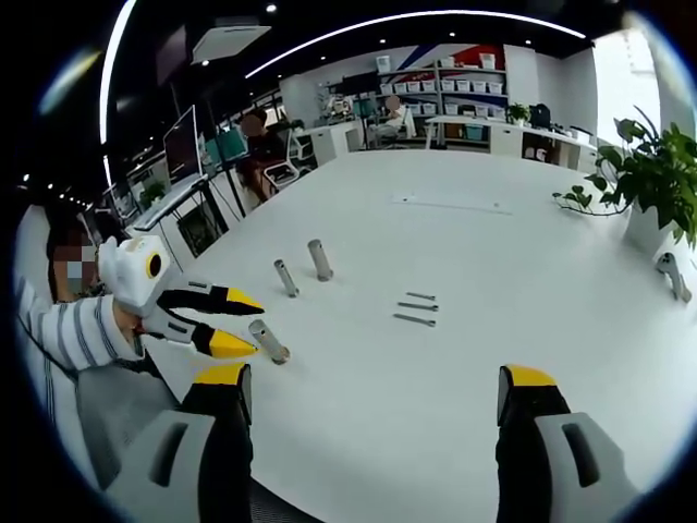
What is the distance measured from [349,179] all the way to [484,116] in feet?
15.519

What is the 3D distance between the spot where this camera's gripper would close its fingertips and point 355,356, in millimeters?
127

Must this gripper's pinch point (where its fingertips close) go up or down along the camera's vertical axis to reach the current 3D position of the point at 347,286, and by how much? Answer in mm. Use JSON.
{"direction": "up", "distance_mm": 33}

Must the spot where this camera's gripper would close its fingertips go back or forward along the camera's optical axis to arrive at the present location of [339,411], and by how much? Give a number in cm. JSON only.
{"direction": "forward", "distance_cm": 7.2}

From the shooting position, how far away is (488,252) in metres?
0.341

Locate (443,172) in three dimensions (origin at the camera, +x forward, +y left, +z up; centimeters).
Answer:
(66.2, -25.7, 29.9)

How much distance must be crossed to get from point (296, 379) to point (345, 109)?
4635 mm

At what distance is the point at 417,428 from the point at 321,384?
4.36 inches

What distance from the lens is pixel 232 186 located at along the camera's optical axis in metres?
1.639

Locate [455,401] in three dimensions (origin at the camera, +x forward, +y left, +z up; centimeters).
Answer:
(18.4, -9.0, -13.1)

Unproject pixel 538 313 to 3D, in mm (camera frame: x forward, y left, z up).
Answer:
(233, -228, -61)

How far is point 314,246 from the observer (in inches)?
12.50

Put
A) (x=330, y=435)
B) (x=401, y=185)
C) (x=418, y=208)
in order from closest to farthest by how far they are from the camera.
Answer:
(x=330, y=435) → (x=418, y=208) → (x=401, y=185)

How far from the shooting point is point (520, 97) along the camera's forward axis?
9.596 feet

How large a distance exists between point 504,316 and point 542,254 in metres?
0.171

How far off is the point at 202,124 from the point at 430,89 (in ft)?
14.892

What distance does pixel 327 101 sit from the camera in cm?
460.9

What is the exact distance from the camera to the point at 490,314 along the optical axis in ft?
0.828

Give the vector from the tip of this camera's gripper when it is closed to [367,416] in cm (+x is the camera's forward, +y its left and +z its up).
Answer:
(6.4, 0.0, -8.3)

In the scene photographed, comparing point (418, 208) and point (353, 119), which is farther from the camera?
point (353, 119)

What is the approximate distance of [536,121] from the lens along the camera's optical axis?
207.1 centimetres

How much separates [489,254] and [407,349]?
0.701ft

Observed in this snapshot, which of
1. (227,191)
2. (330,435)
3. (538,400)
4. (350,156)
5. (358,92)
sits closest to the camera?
(538,400)

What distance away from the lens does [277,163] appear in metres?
2.155

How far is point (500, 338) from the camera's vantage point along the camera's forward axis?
22.4cm

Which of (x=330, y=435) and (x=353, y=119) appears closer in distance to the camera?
(x=330, y=435)

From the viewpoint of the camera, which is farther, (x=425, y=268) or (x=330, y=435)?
(x=425, y=268)
